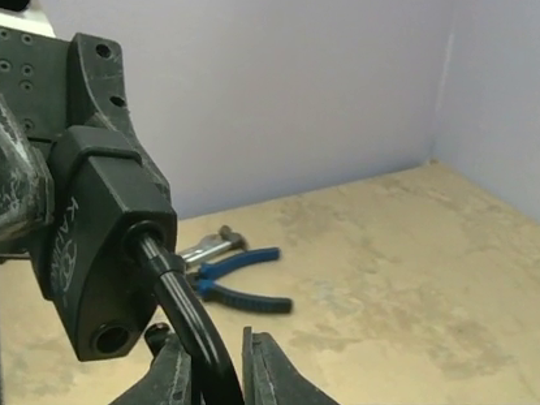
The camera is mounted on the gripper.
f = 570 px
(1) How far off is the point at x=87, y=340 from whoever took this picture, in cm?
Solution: 15.8
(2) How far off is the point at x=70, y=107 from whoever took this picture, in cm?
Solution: 24.3
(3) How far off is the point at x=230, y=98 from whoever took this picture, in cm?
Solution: 78.2
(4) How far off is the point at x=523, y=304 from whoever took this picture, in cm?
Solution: 65.5
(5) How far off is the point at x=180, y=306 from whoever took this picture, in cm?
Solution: 12.7
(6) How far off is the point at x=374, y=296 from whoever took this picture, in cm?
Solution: 66.3
